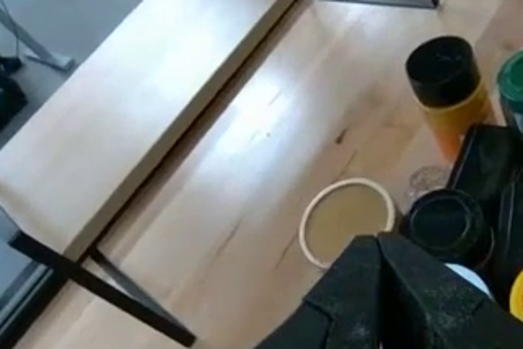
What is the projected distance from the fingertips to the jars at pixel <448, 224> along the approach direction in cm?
15.1 cm.

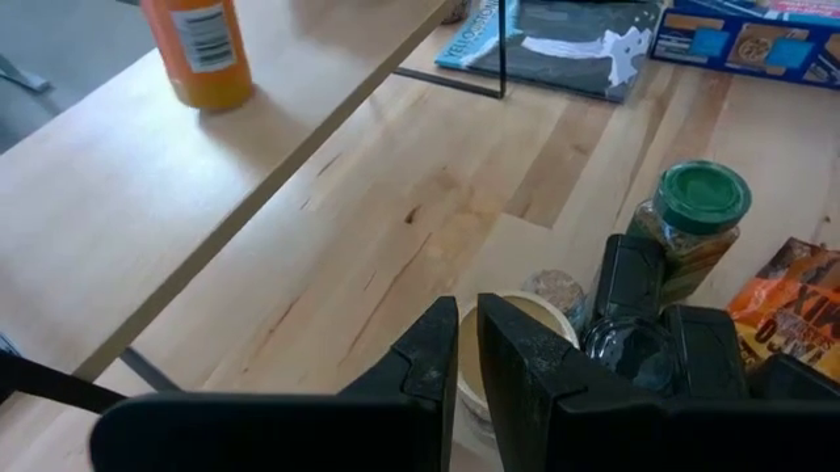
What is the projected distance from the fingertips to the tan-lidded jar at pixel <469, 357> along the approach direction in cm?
6.5 cm.

